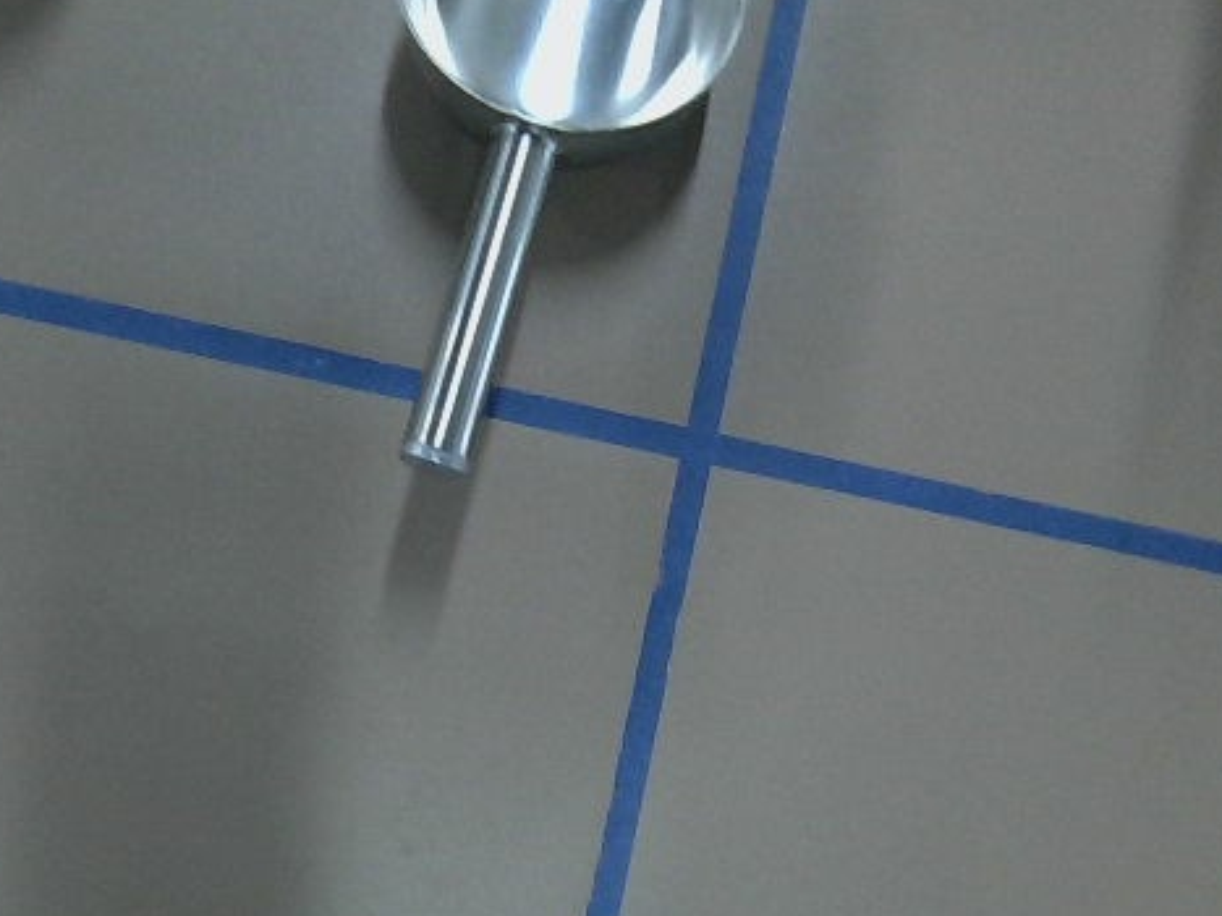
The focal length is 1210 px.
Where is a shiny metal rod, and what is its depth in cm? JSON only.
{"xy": [519, 158], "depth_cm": 32.4}
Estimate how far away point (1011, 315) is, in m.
0.38
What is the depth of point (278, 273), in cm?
36.6
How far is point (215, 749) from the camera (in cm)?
36.4
